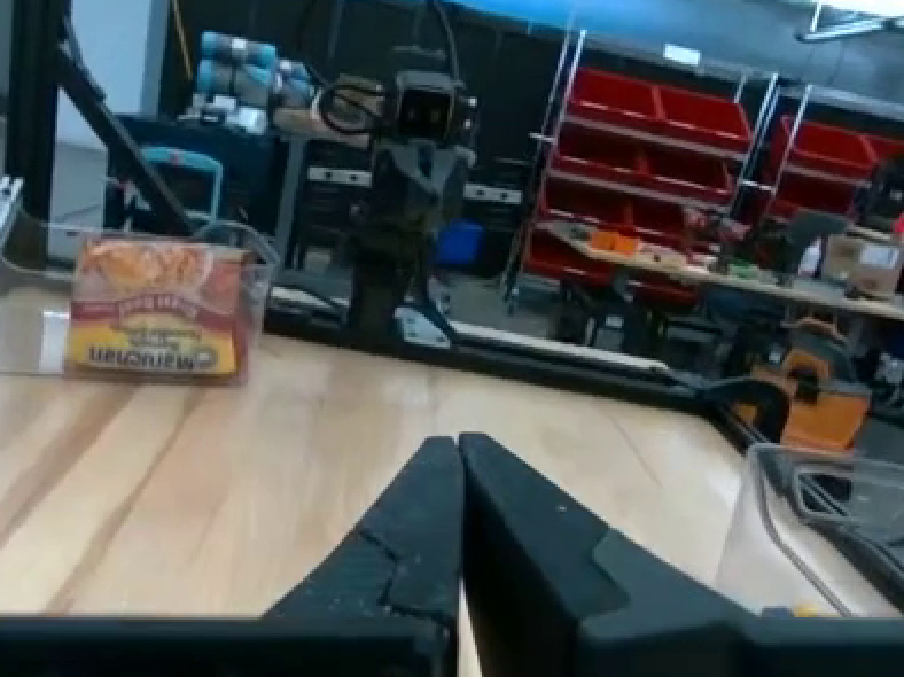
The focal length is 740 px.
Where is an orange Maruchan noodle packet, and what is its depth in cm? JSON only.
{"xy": [159, 313], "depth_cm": 55.4}
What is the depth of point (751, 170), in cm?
424.0
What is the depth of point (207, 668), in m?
0.035
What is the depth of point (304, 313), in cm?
76.3
